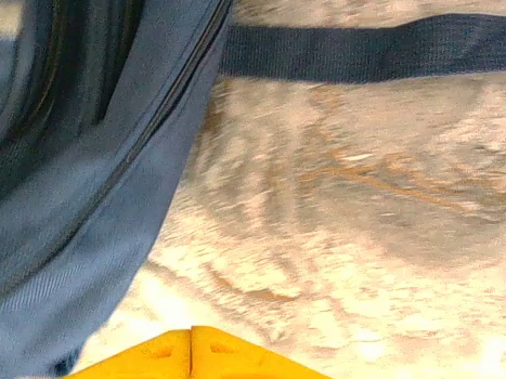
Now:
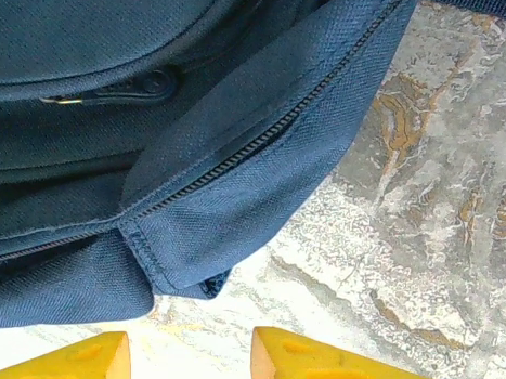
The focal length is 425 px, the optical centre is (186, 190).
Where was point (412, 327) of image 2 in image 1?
[244, 291]
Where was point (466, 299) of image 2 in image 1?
[283, 255]
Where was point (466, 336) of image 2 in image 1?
[289, 289]
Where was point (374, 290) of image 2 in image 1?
[208, 263]
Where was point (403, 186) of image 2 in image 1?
[216, 164]
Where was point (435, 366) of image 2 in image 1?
[269, 322]
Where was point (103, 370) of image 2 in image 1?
on the gripper
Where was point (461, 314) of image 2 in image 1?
[282, 270]
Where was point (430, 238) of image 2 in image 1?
[246, 207]
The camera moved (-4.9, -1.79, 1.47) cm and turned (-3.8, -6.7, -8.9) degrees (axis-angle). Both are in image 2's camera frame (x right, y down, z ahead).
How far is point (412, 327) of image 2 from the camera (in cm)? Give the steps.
Same point in image 1: (244, 291)
Lens distortion: small
Without the rotation = (244, 291) rotated by (3.8, 6.7, 8.9) degrees = (280, 275)
Parallax in x = 280 - 412 = -132 px
Pixels from centre = 280 - 186 = 94 px
Depth = (focal length * move right - pixels from centre * move ahead) / parallax = (425 * (-4.9) - 94 * 1.47) / (-132) = (-2082.5 - 138.18) / (-132) = -2220.68 / (-132) = 16.8 cm
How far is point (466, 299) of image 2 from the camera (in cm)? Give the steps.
Same point in image 1: (283, 255)
Lens distortion: small
Without the rotation = (283, 255) rotated by (3.8, 6.7, 8.9) degrees = (326, 247)
Parallax in x = 326 - 466 = -140 px
Pixels from centre = 326 - 186 = 140 px
Depth = (focal length * move right - pixels from centre * move ahead) / parallax = (425 * (-4.9) - 140 * 1.47) / (-140) = (-2082.5 - 205.8) / (-140) = -2288.3 / (-140) = 16.3 cm
